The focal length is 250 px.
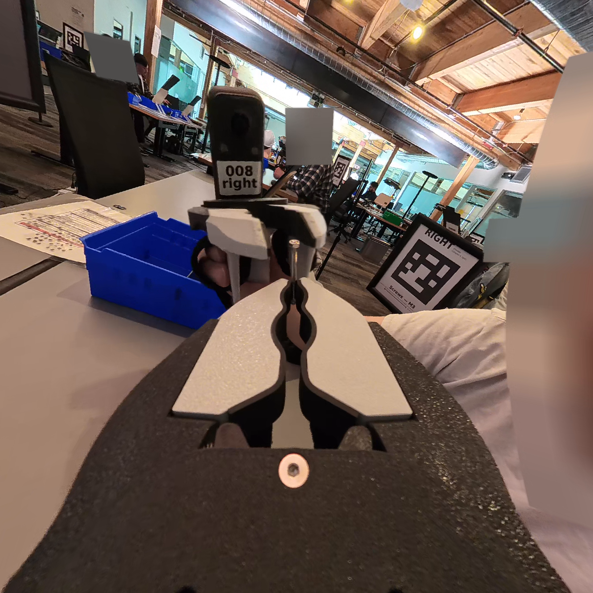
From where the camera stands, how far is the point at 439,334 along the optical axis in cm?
37.7

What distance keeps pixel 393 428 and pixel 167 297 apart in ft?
1.350

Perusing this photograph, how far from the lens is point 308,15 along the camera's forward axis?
415.5 centimetres

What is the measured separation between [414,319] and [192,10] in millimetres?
6828

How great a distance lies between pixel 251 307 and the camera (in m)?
0.103

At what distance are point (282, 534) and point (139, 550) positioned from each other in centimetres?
2.3

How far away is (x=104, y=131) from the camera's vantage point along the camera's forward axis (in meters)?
1.018

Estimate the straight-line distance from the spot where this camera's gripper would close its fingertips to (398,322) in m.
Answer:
0.331

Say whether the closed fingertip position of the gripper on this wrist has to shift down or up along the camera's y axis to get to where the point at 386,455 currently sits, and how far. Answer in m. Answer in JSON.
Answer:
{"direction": "down", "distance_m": 0.041}

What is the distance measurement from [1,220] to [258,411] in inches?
27.23

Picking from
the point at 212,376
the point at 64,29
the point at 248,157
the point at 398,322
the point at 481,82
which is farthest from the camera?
the point at 481,82

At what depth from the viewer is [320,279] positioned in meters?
2.795

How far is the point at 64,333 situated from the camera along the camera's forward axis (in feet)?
1.101

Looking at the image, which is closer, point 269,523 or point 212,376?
point 269,523

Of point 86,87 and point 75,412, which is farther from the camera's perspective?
point 86,87

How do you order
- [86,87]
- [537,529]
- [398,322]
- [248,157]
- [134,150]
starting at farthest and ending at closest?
[134,150]
[86,87]
[398,322]
[537,529]
[248,157]

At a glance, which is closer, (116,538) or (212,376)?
(116,538)

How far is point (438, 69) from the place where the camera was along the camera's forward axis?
413.4 cm

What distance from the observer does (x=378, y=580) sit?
0.123 feet

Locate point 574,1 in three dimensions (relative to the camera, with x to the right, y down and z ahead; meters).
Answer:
(1.876, -1.997, 1.682)

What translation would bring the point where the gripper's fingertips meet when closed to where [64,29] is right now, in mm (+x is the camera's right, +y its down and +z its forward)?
(-3174, -3643, 3254)

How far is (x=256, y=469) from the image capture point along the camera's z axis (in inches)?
1.94

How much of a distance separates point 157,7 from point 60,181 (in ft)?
14.453

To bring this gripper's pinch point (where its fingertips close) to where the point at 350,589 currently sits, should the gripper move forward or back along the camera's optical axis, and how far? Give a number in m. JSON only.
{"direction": "back", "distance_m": 0.108}

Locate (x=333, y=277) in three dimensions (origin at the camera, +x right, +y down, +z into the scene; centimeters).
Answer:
(44.4, -23.1, 302.1)

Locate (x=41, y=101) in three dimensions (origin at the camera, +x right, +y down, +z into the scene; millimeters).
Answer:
(-679, -518, 662)

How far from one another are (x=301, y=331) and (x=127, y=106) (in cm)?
158.0
